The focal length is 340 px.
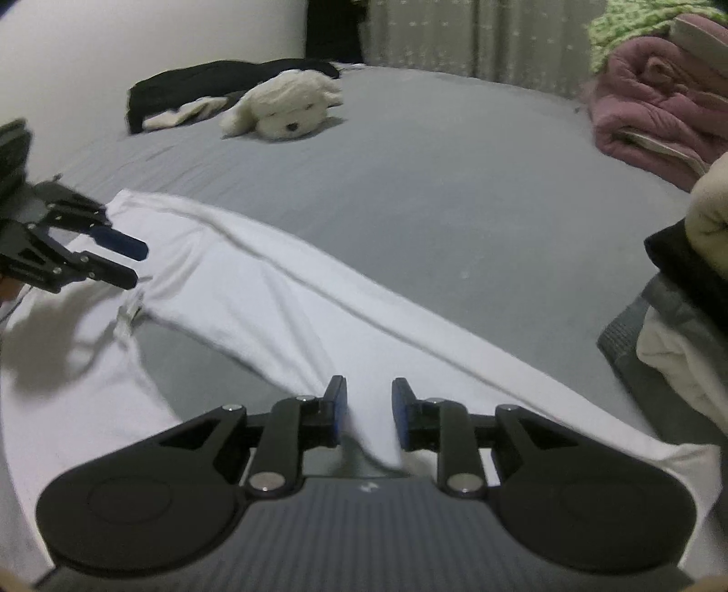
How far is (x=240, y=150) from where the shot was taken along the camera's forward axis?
0.50 metres

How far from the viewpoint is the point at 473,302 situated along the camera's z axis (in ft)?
0.78

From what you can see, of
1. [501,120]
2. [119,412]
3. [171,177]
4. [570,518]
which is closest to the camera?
[570,518]

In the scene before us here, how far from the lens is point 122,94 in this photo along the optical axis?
115.0 centimetres

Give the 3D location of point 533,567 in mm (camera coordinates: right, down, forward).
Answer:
(24, 38, 33)

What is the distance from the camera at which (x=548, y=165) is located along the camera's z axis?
42.8 cm

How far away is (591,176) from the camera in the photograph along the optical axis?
410 millimetres

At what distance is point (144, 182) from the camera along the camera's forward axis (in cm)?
45.8

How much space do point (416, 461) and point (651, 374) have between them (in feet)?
0.53

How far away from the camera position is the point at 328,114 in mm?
633

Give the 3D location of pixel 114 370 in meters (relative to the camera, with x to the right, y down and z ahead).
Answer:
(-0.183, 0.049, 0.193)

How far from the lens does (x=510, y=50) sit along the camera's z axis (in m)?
1.51

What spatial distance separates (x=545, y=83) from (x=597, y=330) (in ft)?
7.01

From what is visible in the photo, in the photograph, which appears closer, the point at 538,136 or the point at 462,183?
the point at 462,183

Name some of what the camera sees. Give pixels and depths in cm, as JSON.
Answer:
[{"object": "grey bed", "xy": [432, 182], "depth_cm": 37.5}, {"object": "white garment", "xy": [291, 310], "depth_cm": 23.4}]

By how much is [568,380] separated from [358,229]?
0.22 meters

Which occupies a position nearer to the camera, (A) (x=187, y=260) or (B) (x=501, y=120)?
(A) (x=187, y=260)

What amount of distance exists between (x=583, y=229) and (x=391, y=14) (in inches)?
94.23
